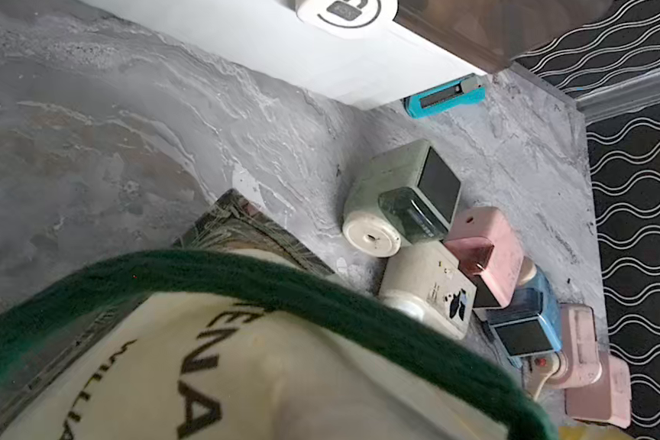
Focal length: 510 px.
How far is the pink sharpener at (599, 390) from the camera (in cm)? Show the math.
Actual size ≈ 7.8 cm
Opposite edges: (564, 390), (630, 390)
Apparent size = 630 - 564 = 66 px
Distance from the camera = focal length * actual size / apparent size = 510 * 7.8 / 66 = 60.3 cm
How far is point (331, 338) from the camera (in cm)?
11.1
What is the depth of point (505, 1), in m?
0.298
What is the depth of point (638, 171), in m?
0.811
